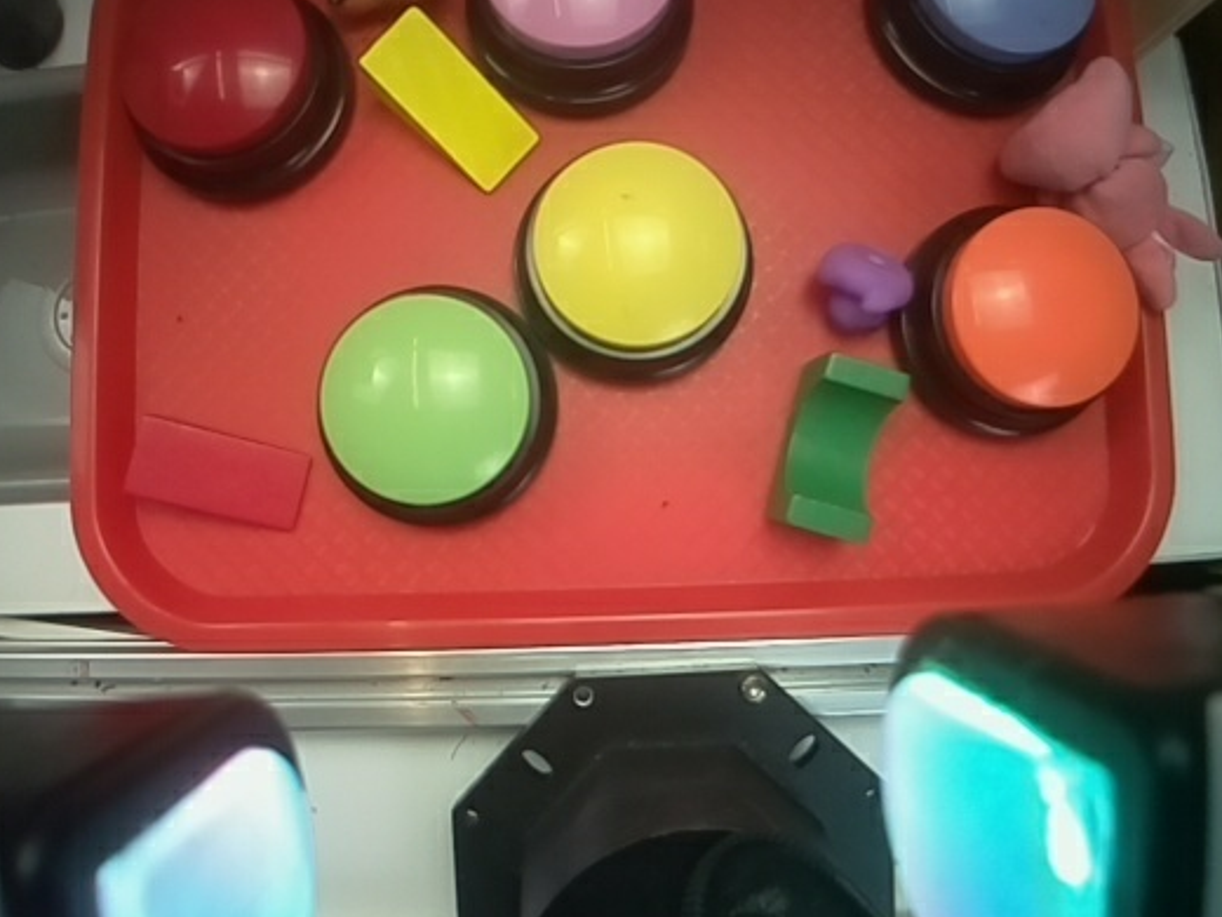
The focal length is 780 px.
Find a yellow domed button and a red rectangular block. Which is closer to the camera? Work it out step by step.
Yellow domed button: pixel (635, 250), depth: about 25.9 cm
Red rectangular block: pixel (219, 471), depth: about 28.6 cm
Depths: 25.9 < 28.6
Closer: yellow domed button
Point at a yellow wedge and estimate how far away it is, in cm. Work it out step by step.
Pixel: (445, 95)
Endpoints: (384, 35), (515, 166)
Span in the image = sqrt((515 - 384)^2 + (166 - 35)^2) = 185 px
Physical span: about 6.6 cm
Depth = focal length * physical span / span in the image = 780 * 6.6 / 185 = 27.8 cm
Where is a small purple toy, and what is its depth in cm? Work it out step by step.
Pixel: (856, 285)
Endpoints: (821, 289), (912, 289)
Span in the image = 912 - 821 = 91 px
Physical span: about 3.1 cm
Depth = focal length * physical span / span in the image = 780 * 3.1 / 91 = 26.6 cm
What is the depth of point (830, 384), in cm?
26.6
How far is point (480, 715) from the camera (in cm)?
28.3
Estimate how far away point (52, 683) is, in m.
0.283
